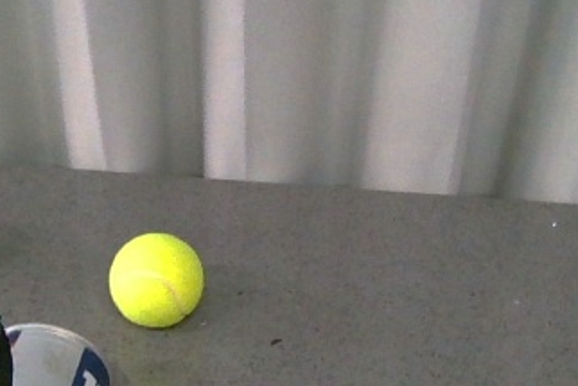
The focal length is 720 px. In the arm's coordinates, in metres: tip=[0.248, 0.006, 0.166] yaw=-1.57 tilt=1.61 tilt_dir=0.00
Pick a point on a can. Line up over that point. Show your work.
Can: at (61, 381)
Spot straight below the gripper: below the picture
Error right in the picture: about -0.109 m
Error up in the picture: about 0.220 m
Picture right, in the arm's axes = (cos(yaw), sin(yaw)) = (cos(-1.57), sin(-1.57)) = (0.001, -1.000)
Picture up, in the arm's axes = (-sin(yaw), cos(yaw)) = (1.000, 0.001)
Move = error right * picture right + error up * picture up = -0.109 * (0.001, -1.000) + 0.220 * (1.000, 0.001) = (0.220, 0.109) m
Target = tip + move = (0.248, 0.006) + (0.220, 0.109) = (0.468, 0.115) m
Distance to move = sqrt(0.220^2 + 0.109^2) = 0.246 m
Lined up before the move (within 0.02 m)? 0.246 >= 0.02, so no
